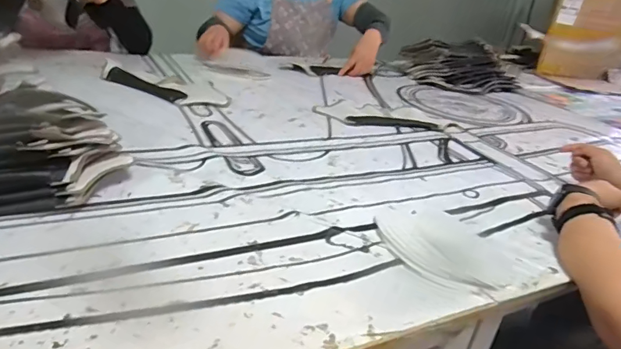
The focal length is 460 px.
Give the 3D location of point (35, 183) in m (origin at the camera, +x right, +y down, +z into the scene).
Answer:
(-0.347, 0.011, 0.578)

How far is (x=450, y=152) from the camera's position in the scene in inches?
38.82

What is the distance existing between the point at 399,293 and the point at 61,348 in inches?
14.07

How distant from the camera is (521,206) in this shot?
792 mm

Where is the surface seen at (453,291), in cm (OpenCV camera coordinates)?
(17.3, 14.2, 55.3)

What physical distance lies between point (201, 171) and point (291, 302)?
316mm

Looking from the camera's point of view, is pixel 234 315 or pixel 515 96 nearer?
pixel 234 315

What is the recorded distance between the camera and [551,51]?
1820 millimetres

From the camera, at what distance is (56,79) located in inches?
40.82

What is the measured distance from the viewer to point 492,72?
1493 millimetres

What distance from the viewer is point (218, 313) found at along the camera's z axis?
1.560ft

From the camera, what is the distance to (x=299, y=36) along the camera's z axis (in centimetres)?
172.6

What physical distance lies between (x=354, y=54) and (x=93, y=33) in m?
0.852

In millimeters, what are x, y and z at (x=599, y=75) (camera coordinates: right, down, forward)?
(1199, -409, 1900)

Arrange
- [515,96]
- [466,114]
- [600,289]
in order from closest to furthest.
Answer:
1. [600,289]
2. [466,114]
3. [515,96]

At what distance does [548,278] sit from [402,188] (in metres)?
0.268

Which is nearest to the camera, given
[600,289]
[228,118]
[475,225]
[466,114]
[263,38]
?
[600,289]

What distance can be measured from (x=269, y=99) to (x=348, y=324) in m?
0.751

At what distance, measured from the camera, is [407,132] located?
1.048 m

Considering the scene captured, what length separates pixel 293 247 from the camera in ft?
1.944

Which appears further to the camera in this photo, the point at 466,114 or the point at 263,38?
the point at 263,38

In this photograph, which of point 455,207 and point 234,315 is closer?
point 234,315

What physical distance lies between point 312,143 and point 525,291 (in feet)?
1.588
